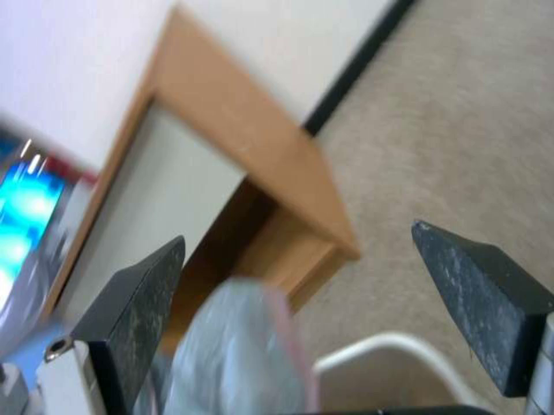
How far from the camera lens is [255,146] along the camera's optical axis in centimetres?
47.2

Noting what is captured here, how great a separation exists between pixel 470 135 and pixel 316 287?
0.357 m

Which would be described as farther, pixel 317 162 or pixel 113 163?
pixel 317 162

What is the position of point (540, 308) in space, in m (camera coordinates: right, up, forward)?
(0.066, -0.019, 0.071)

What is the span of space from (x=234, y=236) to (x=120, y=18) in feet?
1.606

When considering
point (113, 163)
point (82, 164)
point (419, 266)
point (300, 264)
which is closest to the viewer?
point (113, 163)

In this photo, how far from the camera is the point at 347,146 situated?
2.328ft

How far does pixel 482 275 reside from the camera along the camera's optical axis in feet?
0.275

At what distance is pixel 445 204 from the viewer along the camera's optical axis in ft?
1.554

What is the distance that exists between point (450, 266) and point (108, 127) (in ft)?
2.605

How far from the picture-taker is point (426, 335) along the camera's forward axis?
42.4 centimetres

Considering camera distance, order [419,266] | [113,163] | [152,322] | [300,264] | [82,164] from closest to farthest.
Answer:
[152,322] → [113,163] → [419,266] → [300,264] → [82,164]

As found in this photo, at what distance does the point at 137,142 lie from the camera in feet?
1.207

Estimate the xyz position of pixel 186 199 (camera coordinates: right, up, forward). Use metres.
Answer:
(-0.141, 0.009, 0.433)

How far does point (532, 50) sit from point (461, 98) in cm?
10.3

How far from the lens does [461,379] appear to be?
373mm

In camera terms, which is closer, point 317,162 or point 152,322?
point 152,322

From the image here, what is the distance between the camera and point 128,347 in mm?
79

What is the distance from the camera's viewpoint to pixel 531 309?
71 millimetres

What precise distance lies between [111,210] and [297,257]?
0.355 metres

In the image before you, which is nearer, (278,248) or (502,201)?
(502,201)

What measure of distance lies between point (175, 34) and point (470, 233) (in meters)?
0.537

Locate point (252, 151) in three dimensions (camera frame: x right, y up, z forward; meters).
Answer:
(-0.041, 0.067, 0.451)
